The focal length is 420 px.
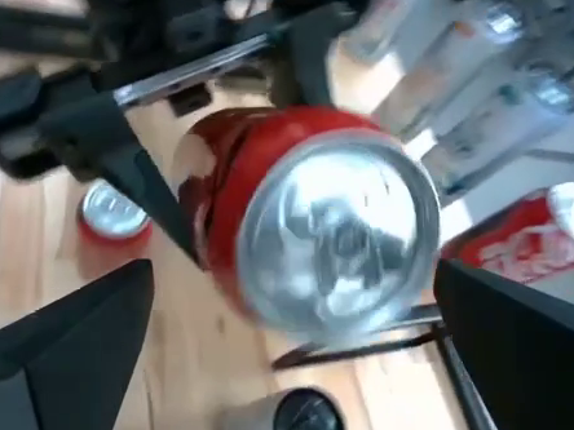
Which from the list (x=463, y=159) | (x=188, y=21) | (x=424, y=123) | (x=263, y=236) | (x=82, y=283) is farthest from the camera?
(x=424, y=123)

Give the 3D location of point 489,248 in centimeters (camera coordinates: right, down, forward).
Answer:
(16.6, 2.7, 35.6)

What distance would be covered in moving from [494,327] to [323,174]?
50mm

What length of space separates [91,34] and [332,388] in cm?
53.9

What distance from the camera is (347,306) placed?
11.0 cm

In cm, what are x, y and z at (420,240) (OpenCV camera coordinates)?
(3.5, 0.7, 11.3)

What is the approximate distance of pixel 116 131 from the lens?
157 mm

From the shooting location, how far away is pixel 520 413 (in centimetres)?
8.2

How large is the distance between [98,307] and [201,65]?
13.4 cm

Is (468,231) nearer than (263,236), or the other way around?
(263,236)

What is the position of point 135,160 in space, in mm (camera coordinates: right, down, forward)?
(-60, -21, 162)

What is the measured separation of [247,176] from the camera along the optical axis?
10.6 cm

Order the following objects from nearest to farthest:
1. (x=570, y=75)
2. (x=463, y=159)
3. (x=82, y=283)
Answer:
(x=463, y=159) < (x=82, y=283) < (x=570, y=75)

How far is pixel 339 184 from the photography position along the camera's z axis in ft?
0.353

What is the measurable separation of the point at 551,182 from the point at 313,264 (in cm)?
277.2

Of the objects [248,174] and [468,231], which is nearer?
[248,174]

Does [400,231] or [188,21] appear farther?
[188,21]

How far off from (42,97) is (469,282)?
15.8 centimetres

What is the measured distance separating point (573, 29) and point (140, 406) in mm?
3796

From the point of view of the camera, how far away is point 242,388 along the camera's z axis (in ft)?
1.401

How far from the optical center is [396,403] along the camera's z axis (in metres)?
0.489

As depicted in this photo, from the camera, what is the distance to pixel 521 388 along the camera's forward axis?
0.265 ft

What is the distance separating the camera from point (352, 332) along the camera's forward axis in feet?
0.370
